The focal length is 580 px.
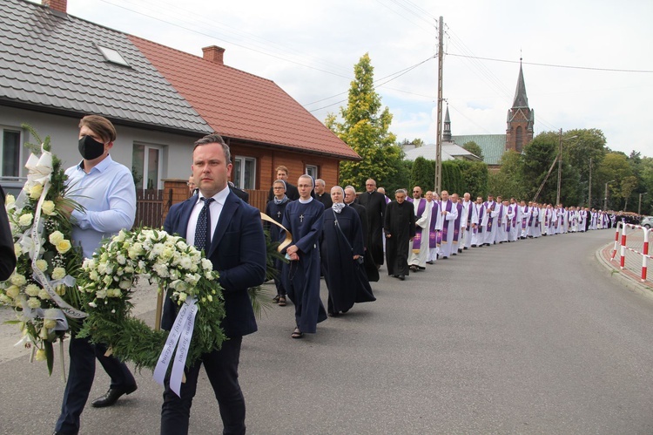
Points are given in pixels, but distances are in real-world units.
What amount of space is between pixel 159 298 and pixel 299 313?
3895mm

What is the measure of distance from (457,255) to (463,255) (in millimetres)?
226

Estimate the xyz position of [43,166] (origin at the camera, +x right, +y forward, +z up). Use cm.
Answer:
(-166, 338, 30)

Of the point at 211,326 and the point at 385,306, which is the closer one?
the point at 211,326

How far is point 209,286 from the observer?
287cm

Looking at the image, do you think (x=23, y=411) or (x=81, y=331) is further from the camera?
(x=23, y=411)

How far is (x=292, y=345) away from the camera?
6.47 metres

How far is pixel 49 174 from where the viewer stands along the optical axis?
3.42 metres

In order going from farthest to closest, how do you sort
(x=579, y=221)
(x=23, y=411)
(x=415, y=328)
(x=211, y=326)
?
1. (x=579, y=221)
2. (x=415, y=328)
3. (x=23, y=411)
4. (x=211, y=326)

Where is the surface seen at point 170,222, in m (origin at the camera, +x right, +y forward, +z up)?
(-0.91, 3.34, -0.03)

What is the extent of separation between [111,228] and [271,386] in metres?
2.17

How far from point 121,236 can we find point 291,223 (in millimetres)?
4492

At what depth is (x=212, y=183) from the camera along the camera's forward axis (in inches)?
123

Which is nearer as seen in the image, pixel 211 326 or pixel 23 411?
pixel 211 326

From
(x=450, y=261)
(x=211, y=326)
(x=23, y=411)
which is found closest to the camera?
(x=211, y=326)

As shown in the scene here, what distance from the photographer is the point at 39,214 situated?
3320mm

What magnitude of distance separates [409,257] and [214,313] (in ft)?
39.7

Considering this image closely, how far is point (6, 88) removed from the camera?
438 inches

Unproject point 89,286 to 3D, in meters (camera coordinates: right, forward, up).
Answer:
(-1.20, 2.91, -0.35)

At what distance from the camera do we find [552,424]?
14.0ft

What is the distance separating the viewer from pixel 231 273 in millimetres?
3045

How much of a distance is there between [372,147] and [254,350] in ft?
130

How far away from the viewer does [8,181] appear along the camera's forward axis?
10.9 m
